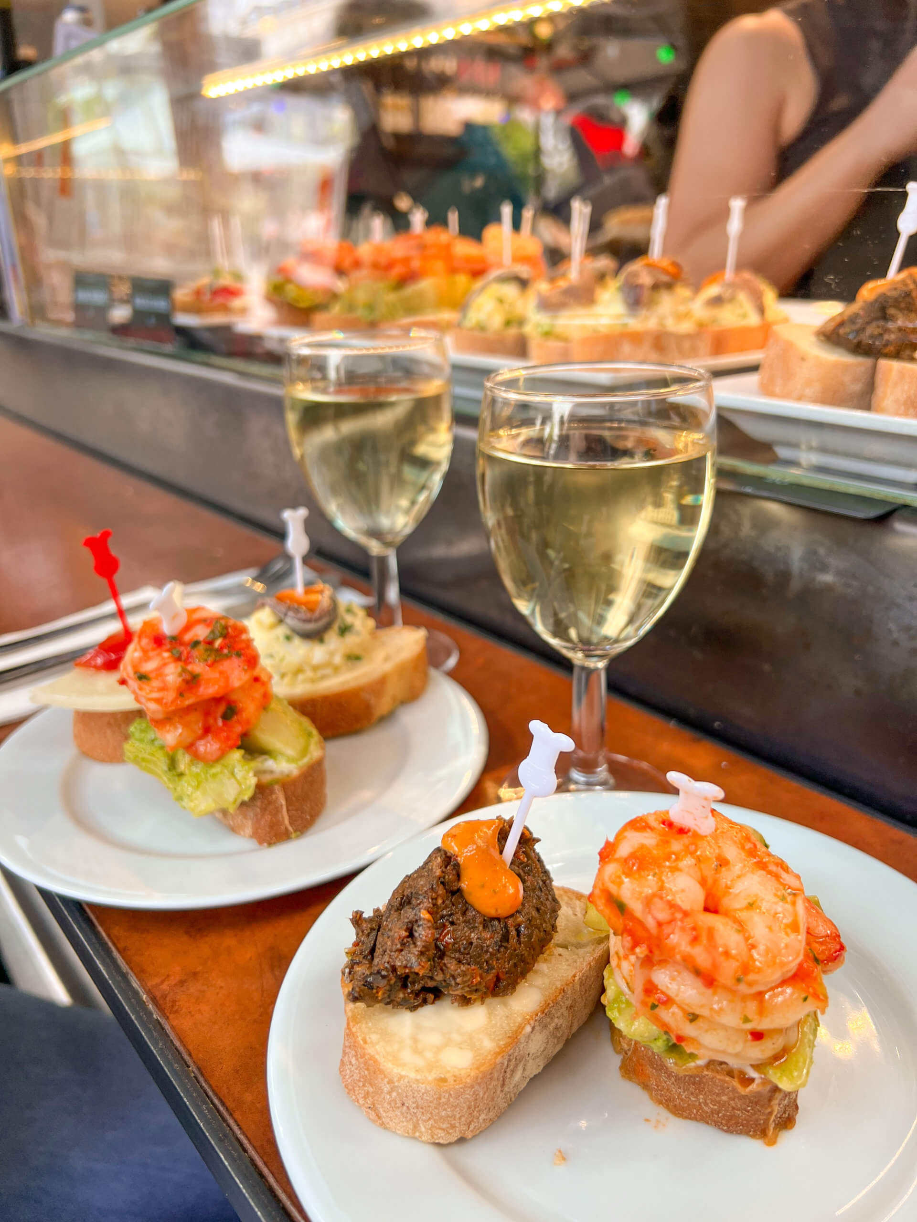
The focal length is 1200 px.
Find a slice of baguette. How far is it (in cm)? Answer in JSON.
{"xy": [472, 1041], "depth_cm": 30.6}
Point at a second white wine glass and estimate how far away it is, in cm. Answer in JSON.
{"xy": [596, 521], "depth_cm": 37.7}
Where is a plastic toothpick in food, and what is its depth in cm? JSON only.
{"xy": [536, 776], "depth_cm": 30.9}
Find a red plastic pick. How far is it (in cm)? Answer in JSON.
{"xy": [108, 571], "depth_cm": 42.9}
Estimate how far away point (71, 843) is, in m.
0.40
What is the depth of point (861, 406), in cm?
40.3
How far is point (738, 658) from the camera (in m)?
0.47
